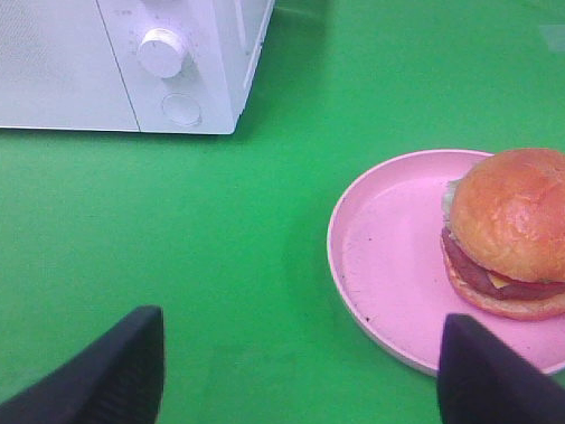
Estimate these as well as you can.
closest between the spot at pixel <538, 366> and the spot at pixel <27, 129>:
spot at pixel <538, 366>
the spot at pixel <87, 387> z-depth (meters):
0.081
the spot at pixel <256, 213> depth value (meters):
0.479
